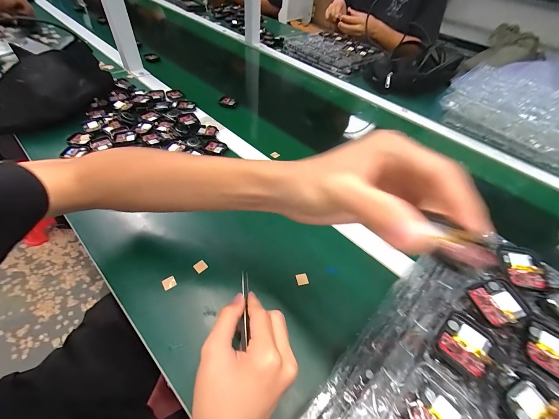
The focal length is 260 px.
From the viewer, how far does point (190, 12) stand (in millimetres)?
1226

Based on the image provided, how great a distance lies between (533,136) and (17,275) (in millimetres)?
1777

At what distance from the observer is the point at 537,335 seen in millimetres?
211

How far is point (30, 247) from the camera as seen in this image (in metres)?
1.163

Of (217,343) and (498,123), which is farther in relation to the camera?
(498,123)

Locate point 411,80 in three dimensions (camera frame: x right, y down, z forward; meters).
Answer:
(0.371, -0.365, 0.734)

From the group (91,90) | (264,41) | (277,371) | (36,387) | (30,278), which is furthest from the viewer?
(30,278)

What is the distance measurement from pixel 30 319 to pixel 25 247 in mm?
363

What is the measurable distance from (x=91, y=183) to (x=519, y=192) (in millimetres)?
873

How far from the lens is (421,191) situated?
175mm

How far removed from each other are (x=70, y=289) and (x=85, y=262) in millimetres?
125

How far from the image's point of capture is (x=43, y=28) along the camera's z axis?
90.1cm

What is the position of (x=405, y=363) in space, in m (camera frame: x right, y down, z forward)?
(0.110, 0.134, 0.226)

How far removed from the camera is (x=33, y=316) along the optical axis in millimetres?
975

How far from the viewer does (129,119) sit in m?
0.566

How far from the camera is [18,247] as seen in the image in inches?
45.17

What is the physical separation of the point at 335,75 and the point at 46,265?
138.9 centimetres

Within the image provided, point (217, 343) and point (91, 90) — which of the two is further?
point (91, 90)

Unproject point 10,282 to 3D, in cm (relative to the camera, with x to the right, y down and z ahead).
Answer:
(-109.4, 29.6, 105.8)

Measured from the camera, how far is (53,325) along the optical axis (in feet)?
3.148

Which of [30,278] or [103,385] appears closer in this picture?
[103,385]

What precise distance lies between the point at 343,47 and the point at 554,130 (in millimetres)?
632

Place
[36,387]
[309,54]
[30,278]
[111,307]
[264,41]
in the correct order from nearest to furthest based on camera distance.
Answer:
[36,387], [111,307], [309,54], [264,41], [30,278]
